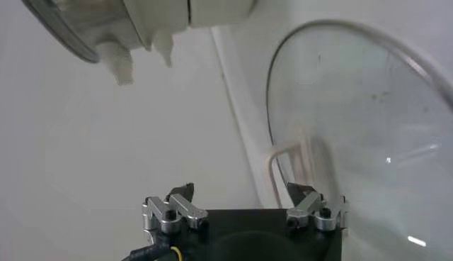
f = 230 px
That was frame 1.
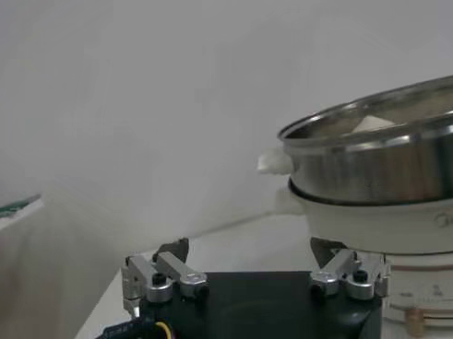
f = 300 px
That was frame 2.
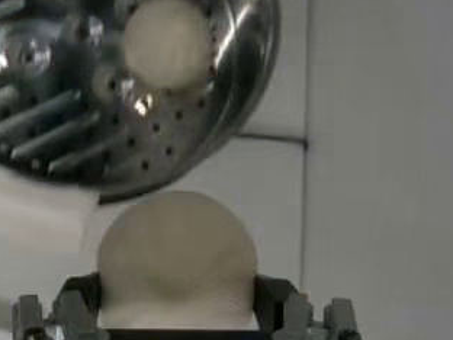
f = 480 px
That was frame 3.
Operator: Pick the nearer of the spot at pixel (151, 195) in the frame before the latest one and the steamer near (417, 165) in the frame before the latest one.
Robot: the steamer near (417, 165) in the frame before the latest one
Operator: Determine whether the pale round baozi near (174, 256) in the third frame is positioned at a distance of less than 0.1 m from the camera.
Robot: no
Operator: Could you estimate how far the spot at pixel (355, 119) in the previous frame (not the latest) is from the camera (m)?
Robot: 0.476 m
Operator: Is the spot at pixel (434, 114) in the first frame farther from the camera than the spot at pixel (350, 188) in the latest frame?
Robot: no
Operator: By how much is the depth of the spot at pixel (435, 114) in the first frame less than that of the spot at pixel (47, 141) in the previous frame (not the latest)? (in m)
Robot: 0.575 m
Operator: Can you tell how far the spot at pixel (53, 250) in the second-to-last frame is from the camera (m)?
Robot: 0.762 m
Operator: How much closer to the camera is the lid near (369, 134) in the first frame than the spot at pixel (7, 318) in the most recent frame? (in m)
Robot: 0.276 m
